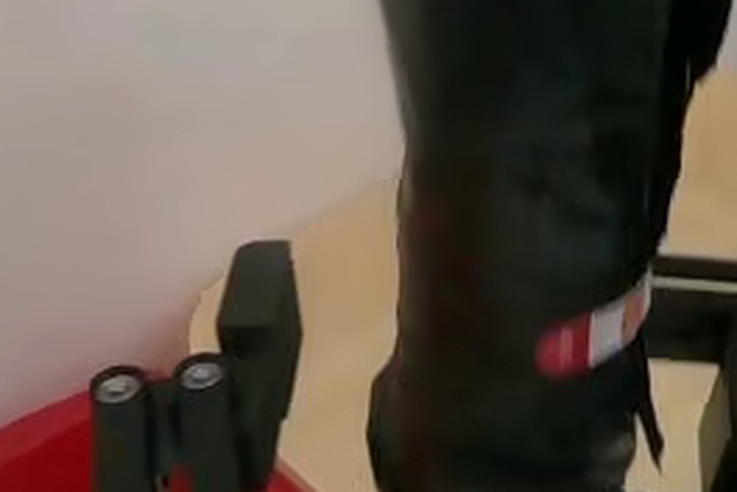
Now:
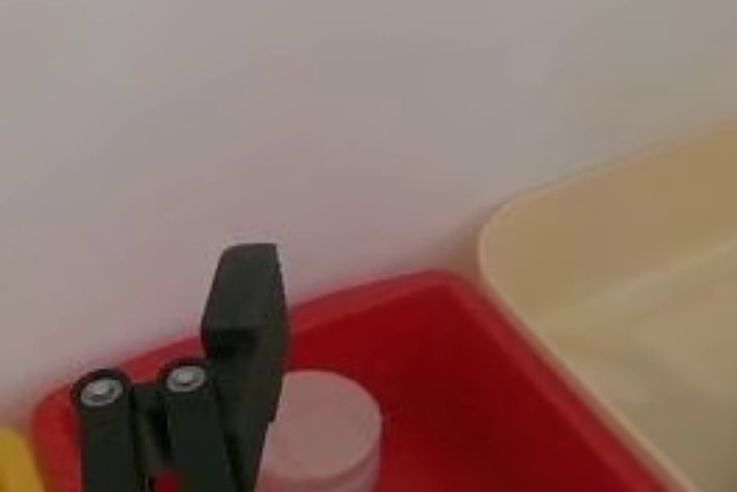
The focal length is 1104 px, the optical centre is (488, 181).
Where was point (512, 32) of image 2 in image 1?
[186, 96]
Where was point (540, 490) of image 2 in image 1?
out of view
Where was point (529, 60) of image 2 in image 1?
[214, 122]
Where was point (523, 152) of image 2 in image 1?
[228, 221]
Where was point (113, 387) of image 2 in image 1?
on the gripper
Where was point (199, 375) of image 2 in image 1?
on the gripper
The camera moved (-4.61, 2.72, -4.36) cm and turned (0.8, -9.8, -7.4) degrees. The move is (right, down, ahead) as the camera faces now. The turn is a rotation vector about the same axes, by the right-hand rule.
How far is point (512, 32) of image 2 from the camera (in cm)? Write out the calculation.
Match in image 1: (186, 96)
Lens distortion: small
With the camera's turn undone = (186, 96) rotated by (-0.8, 9.8, 7.4) degrees = (393, 89)
Shift in x = 393 − 512 = -119 px
Pixels from centre = 393 − 488 = -95 px
Depth = (focal length × move right − pixels from centre × move ahead) ÷ shift = (1104 × (-4.61) − (-95) × (-4.36)) ÷ (-119) = (-5089.44 − 414.2) ÷ (-119) = -5503.64 ÷ (-119) = 46.2 cm
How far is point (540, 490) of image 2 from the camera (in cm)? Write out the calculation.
Match in image 1: out of view, so can't triangulate
Estimated depth ≈ 44.4 cm
